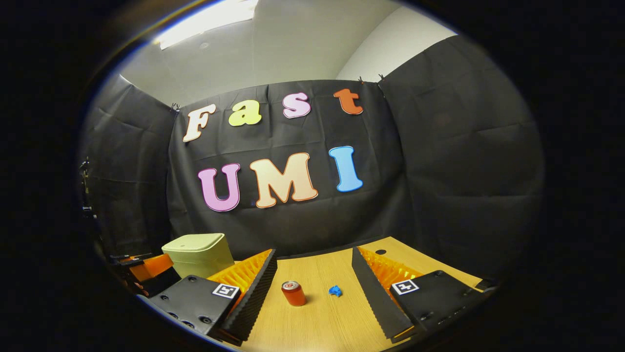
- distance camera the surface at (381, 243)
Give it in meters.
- 0.757 m
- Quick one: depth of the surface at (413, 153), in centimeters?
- 80.7 cm
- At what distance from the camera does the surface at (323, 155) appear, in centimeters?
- 91.2 cm
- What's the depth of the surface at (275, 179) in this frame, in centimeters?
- 88.2 cm
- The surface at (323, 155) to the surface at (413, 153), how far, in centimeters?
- 57.1 cm
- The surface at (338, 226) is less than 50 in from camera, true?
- Yep
